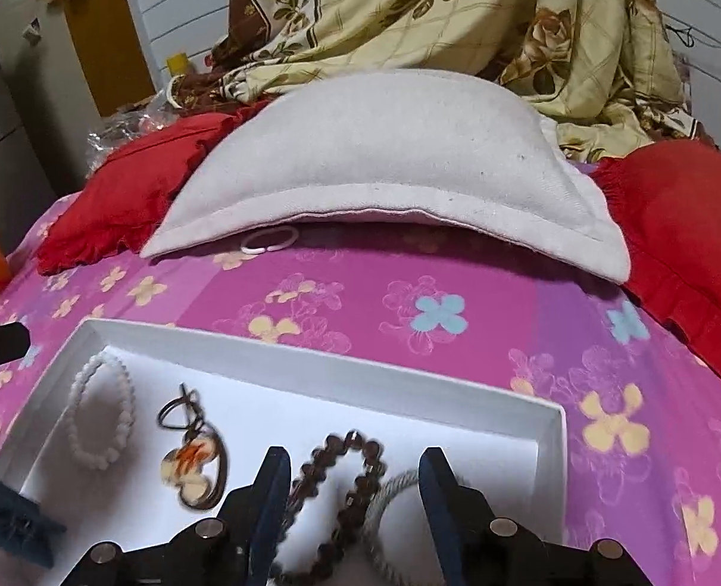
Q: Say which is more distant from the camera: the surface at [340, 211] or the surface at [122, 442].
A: The surface at [340, 211] is further.
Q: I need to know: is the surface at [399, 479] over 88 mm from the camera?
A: yes
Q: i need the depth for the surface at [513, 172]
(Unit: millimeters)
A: Roughly 231 mm.
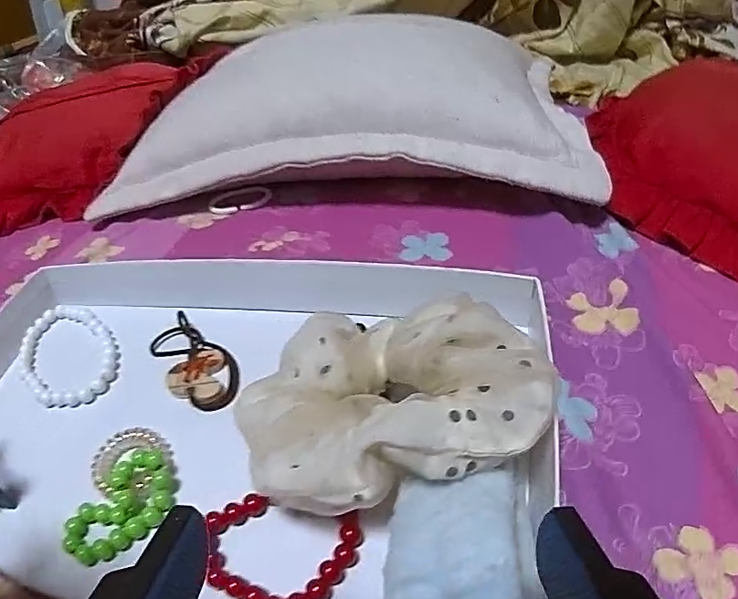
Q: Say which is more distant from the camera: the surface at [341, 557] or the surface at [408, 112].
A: The surface at [408, 112] is further.
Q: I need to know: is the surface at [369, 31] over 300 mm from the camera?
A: yes
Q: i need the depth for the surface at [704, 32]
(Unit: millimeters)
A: Roughly 808 mm.
